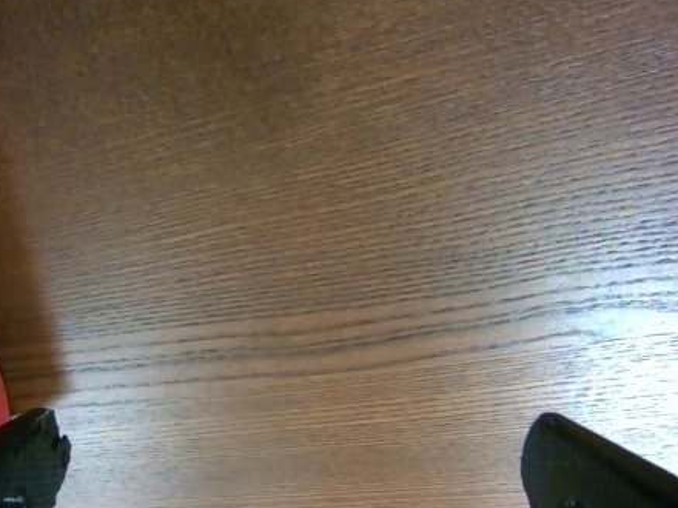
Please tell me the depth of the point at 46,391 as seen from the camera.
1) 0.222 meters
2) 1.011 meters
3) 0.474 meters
1) 0.222 meters
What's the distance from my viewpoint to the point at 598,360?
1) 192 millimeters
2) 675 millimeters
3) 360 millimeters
1) 192 millimeters
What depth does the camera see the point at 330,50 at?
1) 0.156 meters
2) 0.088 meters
1) 0.156 meters
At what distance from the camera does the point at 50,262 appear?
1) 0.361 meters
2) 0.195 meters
2) 0.195 meters
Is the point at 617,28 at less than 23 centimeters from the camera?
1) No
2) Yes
2) Yes
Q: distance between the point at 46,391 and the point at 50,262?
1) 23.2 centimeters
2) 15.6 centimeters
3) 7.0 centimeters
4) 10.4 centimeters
3) 7.0 centimeters
